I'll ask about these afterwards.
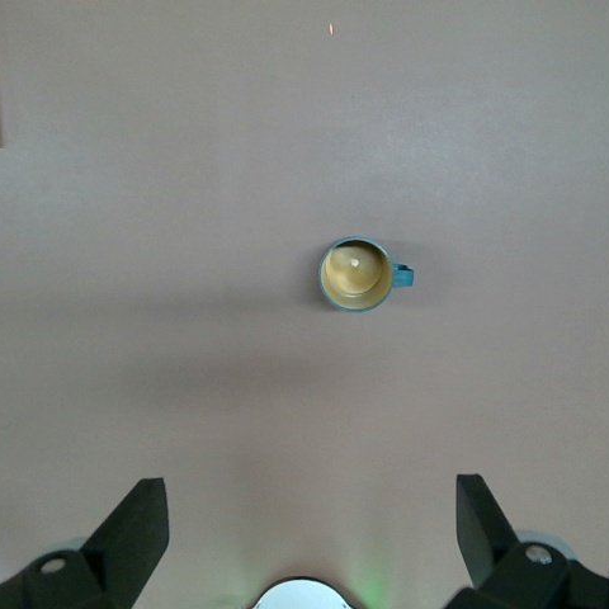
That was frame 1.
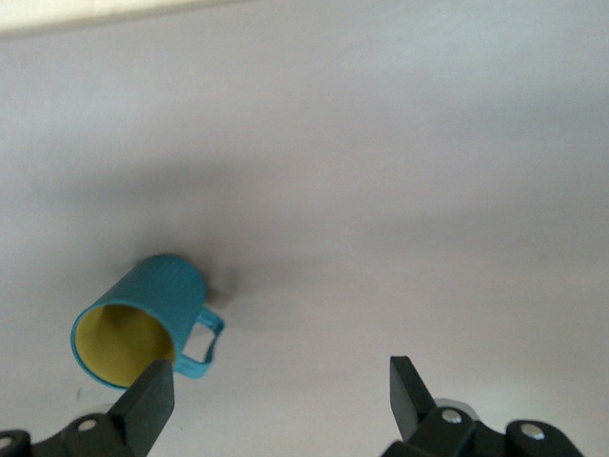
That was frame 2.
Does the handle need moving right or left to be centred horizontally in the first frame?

left

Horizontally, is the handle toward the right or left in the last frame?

left

